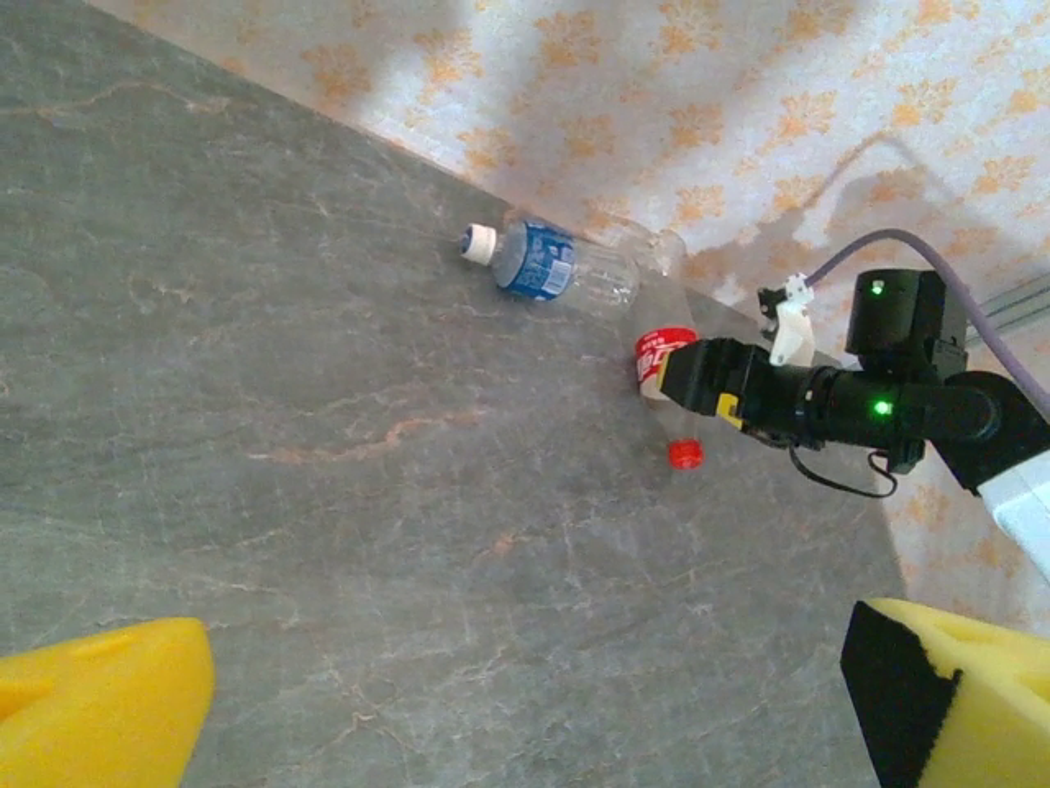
> Looking at this image, is the bottle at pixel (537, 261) narrow enough for a gripper whose fingers open to 0.03 m? True or false?
false
> Using the wrist camera's axes, express the position of the bottle at pixel (537, 261) relative to the red label at pixel (658, 343) as left/right, up/down and forward/back distances. Round it.
left 0.12 m, then up 0.06 m, then back 0.06 m
